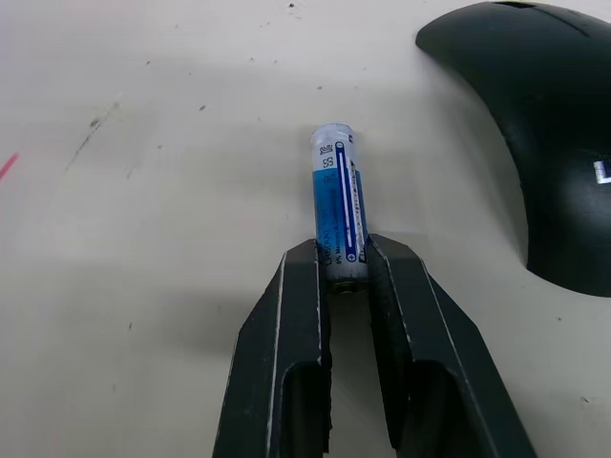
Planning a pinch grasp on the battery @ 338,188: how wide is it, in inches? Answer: 0.5 in
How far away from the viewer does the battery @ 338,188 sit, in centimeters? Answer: 10.0 cm
